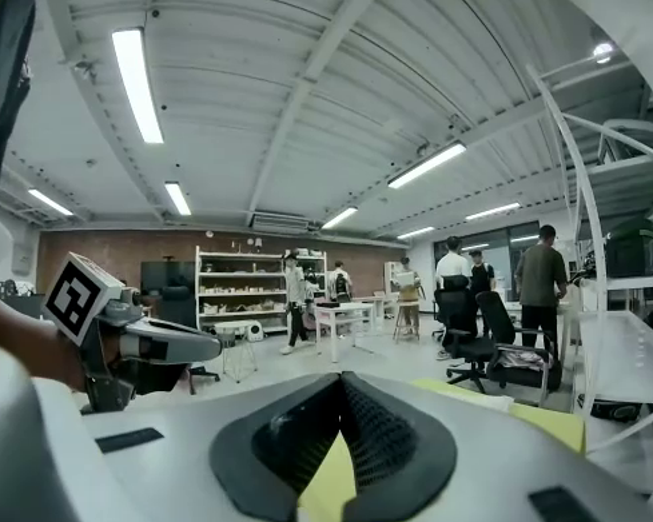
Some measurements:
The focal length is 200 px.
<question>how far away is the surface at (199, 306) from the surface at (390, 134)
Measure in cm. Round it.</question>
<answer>They're about 453 centimetres apart.</answer>
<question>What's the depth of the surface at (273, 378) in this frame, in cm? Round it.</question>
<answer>Around 217 centimetres.</answer>
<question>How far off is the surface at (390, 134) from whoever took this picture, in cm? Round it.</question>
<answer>Roughly 222 centimetres from the viewpoint.</answer>
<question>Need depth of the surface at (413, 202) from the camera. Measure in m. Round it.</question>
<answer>That's 4.24 metres.</answer>
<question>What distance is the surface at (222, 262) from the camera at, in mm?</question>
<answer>That's 4347 millimetres.</answer>
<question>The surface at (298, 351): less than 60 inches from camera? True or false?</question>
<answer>False</answer>
